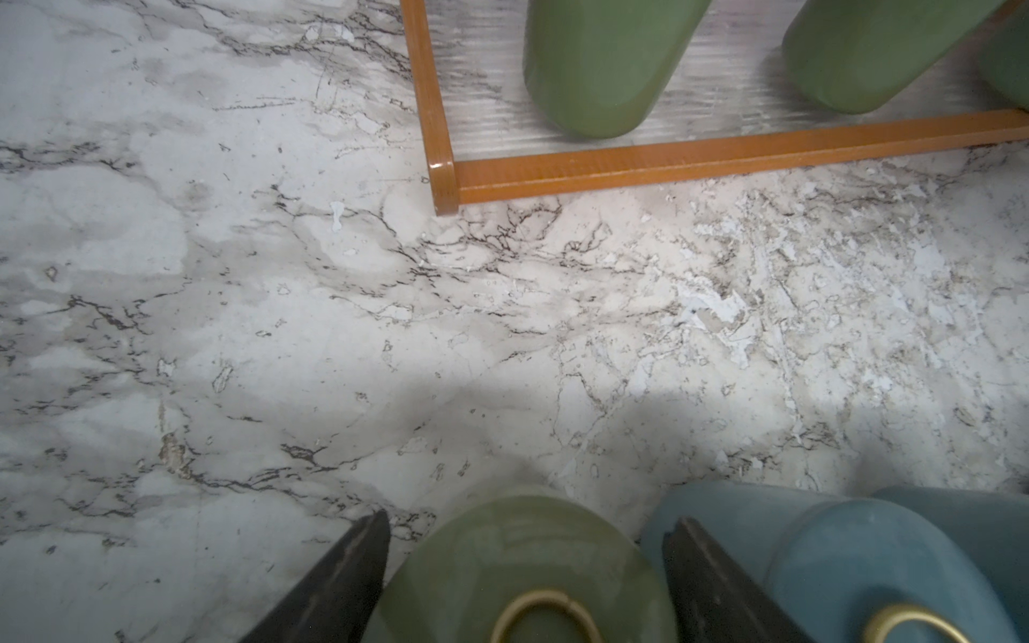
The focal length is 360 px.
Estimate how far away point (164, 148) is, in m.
0.18
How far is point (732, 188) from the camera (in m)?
0.22
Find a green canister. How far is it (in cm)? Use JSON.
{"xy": [605, 50], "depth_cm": 14.3}
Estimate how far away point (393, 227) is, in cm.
18.2
